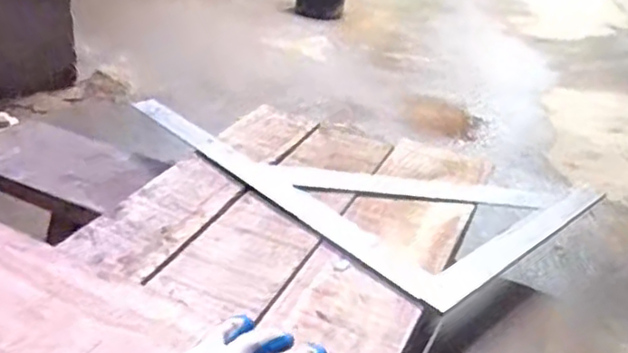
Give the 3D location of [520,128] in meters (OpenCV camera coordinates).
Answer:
(0.767, -0.178, 2.340)

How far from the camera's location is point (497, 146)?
7.318 ft

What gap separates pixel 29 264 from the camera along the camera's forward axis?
610 mm

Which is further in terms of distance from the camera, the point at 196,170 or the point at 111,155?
the point at 111,155

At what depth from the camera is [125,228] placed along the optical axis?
0.721 m

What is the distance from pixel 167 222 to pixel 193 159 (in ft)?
0.480

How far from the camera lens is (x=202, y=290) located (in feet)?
2.127

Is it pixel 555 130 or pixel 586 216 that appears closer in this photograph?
pixel 586 216

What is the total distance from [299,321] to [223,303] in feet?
0.265

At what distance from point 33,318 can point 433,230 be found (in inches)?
17.86

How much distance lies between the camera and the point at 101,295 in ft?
1.900

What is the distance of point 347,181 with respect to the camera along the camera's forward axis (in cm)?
85.4

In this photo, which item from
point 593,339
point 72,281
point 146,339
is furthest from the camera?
point 593,339

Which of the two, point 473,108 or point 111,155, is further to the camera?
point 473,108

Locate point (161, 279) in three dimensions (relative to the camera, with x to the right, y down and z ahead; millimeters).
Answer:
(-159, 108, 657)

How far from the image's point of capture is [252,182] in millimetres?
820

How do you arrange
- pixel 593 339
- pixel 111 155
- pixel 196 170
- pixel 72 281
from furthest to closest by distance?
pixel 111 155
pixel 196 170
pixel 593 339
pixel 72 281

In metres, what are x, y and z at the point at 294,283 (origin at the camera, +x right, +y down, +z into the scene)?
(-0.021, 0.112, 0.661)

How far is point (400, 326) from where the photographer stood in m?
0.621

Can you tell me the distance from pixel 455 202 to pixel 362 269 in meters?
0.204

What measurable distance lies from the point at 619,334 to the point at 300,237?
1.183 feet

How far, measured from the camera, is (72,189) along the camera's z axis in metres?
0.851

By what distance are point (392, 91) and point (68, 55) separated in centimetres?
113.0
